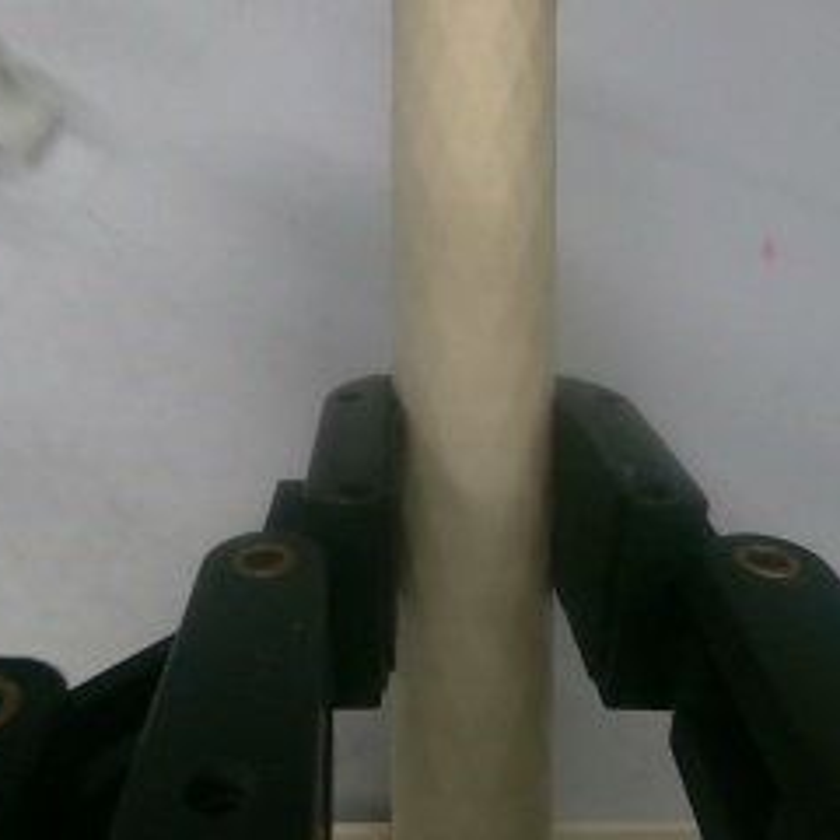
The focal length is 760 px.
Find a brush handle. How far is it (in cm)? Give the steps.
Location: (474, 351)
Edge pixels: (407, 419), (547, 419)
Size in pixels = 547 - 407 = 140 px
Physical size: about 1.7 cm
Distance from the camera = focal length * physical size / size in pixels = 760 * 1.7 / 140 = 9.2 cm
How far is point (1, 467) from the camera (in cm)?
13.9
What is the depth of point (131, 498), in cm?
13.7
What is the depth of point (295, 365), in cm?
14.8
